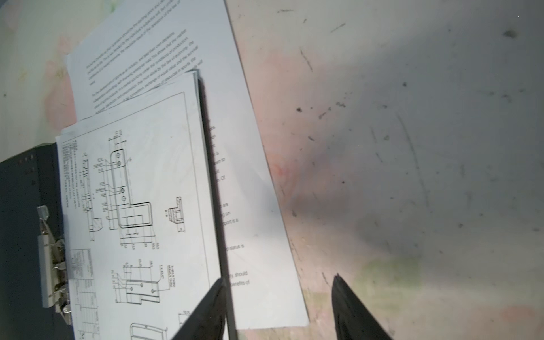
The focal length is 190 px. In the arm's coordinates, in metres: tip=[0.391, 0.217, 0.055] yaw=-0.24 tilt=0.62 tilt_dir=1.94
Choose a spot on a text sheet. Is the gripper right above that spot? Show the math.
Text sheet: at (164, 38)
Spot straight below the gripper: (295, 257)
Error right in the picture ≈ -0.117 m
Error up in the picture ≈ 0.169 m
Picture right, in the arm's axes = (cos(yaw), sin(yaw)) = (cos(-0.24), sin(-0.24)) = (0.971, -0.238)
Picture up, in the arm's axes = (-sin(yaw), cos(yaw)) = (0.238, 0.971)
Move = error right × picture right + error up × picture up = -0.117 × (0.971, -0.238) + 0.169 × (0.238, 0.971) = (-0.073, 0.192) m
Goal = tip + move = (0.391, 0.217) + (-0.073, 0.192) = (0.318, 0.409) m
Length of the move = √((-0.073)² + 0.192²) = 0.205 m
Lined up (within 0.02 m)? 0.205 ≥ 0.02, so no
